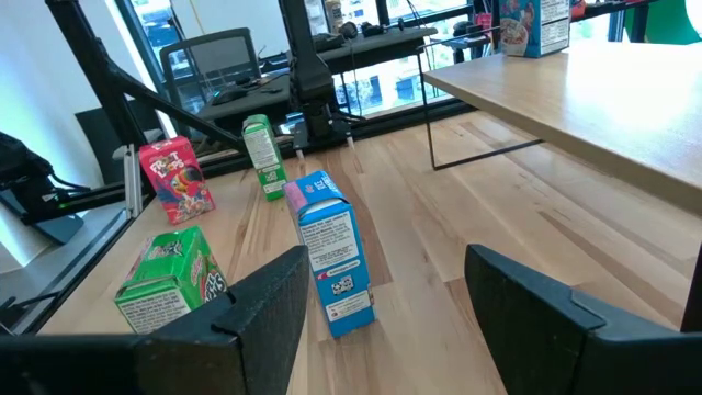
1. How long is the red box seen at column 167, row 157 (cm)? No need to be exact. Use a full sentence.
Based on the photo, the length of the red box seen at column 167, row 157 is estimated at 13 cm.
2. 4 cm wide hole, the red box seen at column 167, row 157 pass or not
No.
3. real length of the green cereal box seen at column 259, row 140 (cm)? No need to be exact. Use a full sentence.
The true length of the green cereal box seen at column 259, row 140, not its pixel size, is 14 cm.
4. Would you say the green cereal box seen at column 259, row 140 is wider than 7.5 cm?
No.
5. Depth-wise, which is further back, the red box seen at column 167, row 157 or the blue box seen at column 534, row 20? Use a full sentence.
Measured from the camera, the farther of the red box seen at column 167, row 157 and the blue box seen at column 534, row 20 is the red box.
